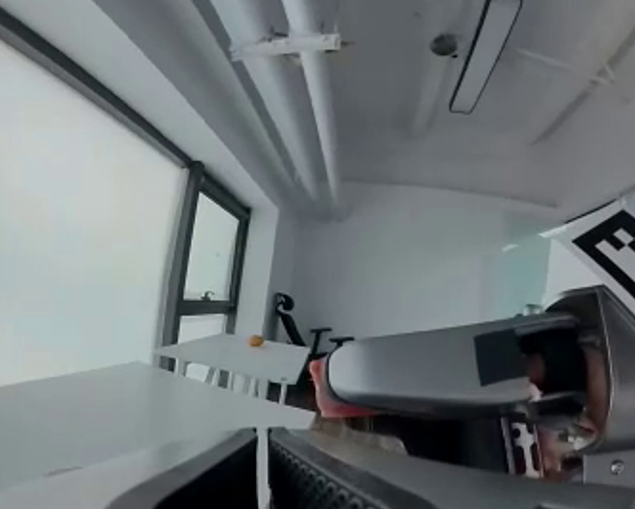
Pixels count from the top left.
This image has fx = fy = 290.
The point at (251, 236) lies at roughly 2.4m from the camera.
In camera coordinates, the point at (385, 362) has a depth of 0.1m.
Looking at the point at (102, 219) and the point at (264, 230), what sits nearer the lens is the point at (102, 219).
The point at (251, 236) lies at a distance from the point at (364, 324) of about 1.5m.
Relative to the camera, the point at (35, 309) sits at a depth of 0.7m.
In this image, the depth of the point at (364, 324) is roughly 3.0m.
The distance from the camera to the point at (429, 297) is 3.0m.
